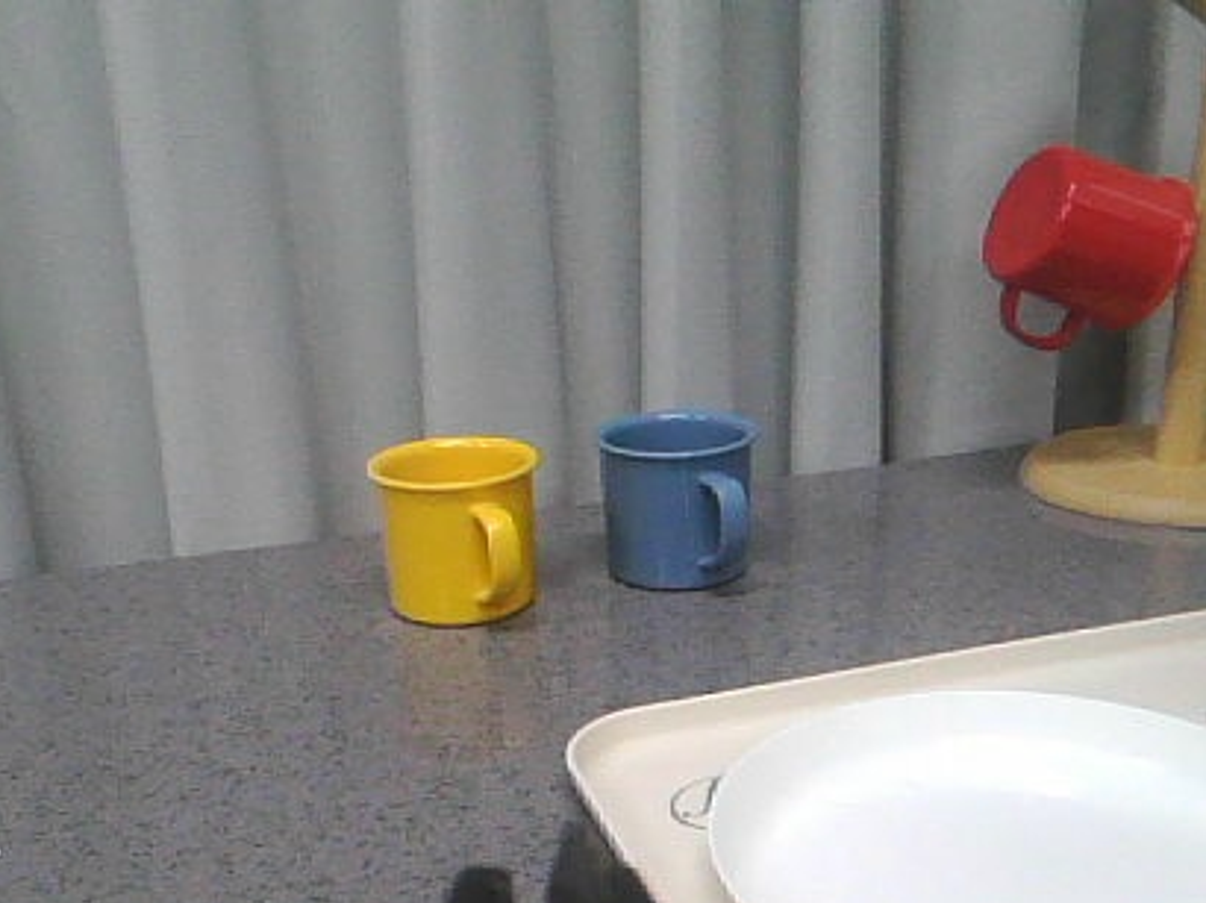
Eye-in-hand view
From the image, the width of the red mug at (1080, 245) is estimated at 0.10 metres.
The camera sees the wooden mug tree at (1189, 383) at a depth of 0.74 metres.
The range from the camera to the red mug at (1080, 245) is 0.67 metres.
